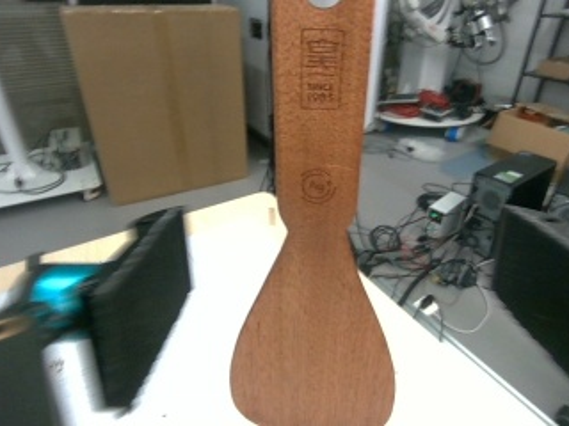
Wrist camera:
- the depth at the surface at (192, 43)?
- 1.76 m
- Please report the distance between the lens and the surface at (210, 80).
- 1.87 m
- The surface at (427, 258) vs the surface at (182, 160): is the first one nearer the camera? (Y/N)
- Y
